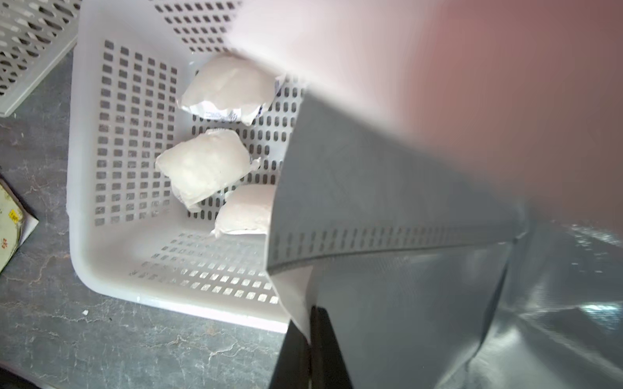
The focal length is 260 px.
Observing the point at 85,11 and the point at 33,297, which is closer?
the point at 85,11

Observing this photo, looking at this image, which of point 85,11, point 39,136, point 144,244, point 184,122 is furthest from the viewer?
point 39,136

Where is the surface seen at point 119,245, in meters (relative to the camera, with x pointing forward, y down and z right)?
(0.261, 0.046, -0.191)

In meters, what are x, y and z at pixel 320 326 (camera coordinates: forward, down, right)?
(0.086, 0.038, 0.003)

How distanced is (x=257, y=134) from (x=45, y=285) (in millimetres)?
372

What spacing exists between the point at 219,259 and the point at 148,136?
0.483 ft

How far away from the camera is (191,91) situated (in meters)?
0.27

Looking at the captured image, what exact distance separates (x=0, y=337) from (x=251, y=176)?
18.04 inches

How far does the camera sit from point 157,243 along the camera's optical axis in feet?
0.94

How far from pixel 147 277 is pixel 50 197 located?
25.8cm

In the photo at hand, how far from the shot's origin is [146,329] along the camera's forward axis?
0.36m

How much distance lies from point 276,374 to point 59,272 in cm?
45.8

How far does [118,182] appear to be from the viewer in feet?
0.84

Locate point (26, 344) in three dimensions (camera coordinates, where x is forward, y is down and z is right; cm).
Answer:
(39.3, 20.4, -41.7)

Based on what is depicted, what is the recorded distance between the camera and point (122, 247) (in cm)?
26.3

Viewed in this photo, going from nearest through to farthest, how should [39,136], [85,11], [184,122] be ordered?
[85,11] < [184,122] < [39,136]

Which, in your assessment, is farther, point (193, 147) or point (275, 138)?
point (275, 138)

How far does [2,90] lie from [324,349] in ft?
1.68

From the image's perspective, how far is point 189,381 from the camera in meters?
0.35

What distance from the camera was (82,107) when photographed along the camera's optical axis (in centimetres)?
22.5

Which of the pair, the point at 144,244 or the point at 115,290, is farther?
the point at 144,244

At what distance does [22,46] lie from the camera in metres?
0.30

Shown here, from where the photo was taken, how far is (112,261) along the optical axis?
0.25 m
